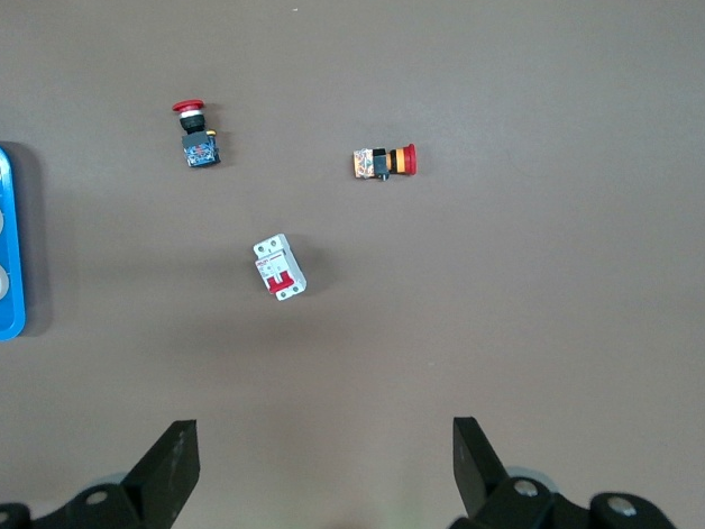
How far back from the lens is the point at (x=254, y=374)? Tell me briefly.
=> About 61.6 cm from the camera.
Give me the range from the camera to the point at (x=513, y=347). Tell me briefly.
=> Somewhere near 60.4 cm.
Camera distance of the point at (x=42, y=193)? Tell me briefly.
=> 57.6 cm, roughly.
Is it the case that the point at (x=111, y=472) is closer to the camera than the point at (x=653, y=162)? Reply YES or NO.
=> NO
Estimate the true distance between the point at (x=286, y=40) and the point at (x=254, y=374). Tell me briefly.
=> roughly 44.5 cm
